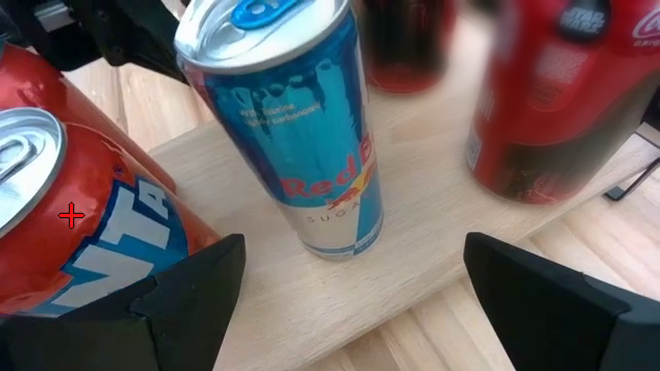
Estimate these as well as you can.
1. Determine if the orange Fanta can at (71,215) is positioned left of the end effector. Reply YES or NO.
YES
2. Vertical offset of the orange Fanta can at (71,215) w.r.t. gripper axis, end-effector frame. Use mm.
up by 16 millimeters
